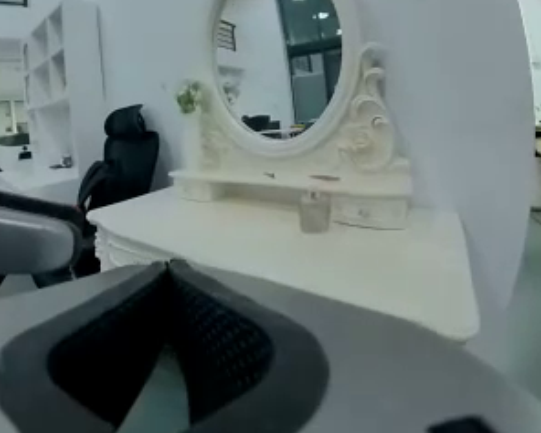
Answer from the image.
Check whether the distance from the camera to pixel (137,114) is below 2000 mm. Yep
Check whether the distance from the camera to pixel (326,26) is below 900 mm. Yep
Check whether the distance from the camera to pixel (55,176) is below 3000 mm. Yep
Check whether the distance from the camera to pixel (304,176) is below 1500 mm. Yep
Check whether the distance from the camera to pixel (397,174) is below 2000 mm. Yep
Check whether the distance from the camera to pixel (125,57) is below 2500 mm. Yep
